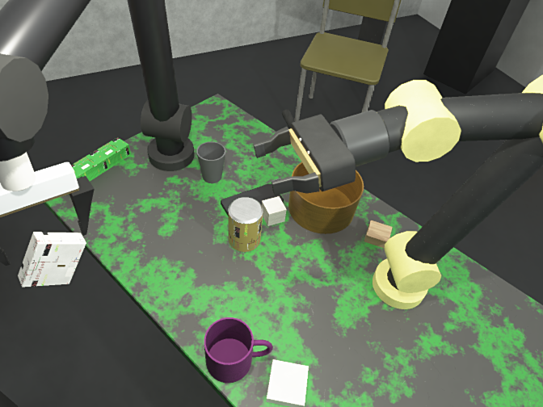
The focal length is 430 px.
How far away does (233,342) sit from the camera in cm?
82.6

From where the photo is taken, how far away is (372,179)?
245.1 centimetres

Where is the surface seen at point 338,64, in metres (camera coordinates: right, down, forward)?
(0.372, -0.768, 2.378)

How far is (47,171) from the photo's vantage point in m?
0.59

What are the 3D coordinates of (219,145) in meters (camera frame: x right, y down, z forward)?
(-0.131, -0.145, 1.081)

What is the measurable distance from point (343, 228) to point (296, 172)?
0.18 metres

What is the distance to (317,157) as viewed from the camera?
1.948 feet

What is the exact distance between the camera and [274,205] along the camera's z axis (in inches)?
39.97

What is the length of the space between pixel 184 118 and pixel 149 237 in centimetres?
30.2

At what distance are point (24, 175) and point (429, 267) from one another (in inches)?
27.07

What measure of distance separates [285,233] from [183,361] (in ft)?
3.09

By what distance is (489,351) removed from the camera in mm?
859

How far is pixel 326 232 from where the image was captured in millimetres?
1021

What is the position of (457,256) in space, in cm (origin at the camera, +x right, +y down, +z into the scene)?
(43.5, 12.4, 101.2)

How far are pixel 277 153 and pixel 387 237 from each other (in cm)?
39.2

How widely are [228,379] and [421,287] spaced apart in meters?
0.41

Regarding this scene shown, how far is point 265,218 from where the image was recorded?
40.61 inches

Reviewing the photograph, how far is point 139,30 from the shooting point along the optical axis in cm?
84.7
